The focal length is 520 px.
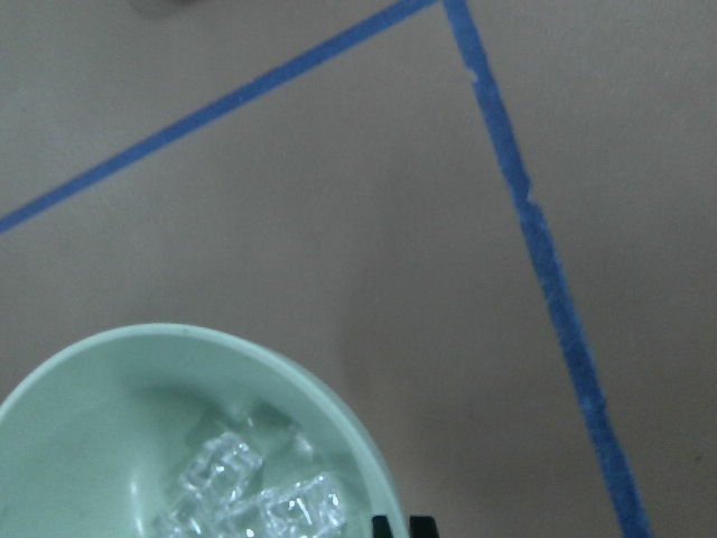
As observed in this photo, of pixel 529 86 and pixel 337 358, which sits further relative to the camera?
pixel 337 358

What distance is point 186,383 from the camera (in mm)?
200

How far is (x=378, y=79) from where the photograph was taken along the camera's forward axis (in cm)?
23.9

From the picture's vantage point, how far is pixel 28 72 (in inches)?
12.97

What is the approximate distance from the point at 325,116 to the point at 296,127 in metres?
0.02

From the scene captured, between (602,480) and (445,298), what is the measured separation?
89 mm

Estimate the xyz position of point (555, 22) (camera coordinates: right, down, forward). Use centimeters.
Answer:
(8.0, -10.0, 21.2)

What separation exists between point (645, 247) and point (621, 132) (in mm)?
45

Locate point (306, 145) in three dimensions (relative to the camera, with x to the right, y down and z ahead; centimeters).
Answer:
(-2.6, -5.9, 25.0)

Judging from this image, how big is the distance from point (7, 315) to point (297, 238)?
20.4 centimetres

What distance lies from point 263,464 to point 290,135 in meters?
0.15

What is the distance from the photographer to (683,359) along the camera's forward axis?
0.610 ft

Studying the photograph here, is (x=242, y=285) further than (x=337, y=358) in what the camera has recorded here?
Yes

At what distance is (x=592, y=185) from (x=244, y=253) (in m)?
0.16

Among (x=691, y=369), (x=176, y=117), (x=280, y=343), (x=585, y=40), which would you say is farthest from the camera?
(x=176, y=117)

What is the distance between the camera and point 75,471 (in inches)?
7.84

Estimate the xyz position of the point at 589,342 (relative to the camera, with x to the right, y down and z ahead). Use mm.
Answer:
(88, 29, 198)

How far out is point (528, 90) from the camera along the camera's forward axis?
0.703ft

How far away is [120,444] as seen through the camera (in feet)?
0.67

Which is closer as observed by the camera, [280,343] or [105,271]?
[280,343]

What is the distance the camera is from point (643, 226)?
0.19 meters

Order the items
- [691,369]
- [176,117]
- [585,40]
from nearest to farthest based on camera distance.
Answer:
[691,369] < [585,40] < [176,117]

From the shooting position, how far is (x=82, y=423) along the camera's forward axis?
0.644ft
